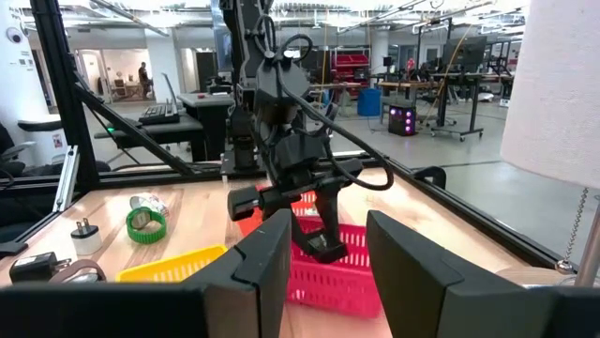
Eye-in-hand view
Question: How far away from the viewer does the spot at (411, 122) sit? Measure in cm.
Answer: 431.9

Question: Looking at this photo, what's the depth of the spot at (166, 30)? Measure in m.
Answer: 3.824

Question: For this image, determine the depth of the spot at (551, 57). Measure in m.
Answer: 0.222

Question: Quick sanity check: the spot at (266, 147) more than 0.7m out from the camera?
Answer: no

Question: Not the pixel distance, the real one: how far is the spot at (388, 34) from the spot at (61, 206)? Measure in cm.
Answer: 470.8

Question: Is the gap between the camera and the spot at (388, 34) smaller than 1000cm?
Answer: yes

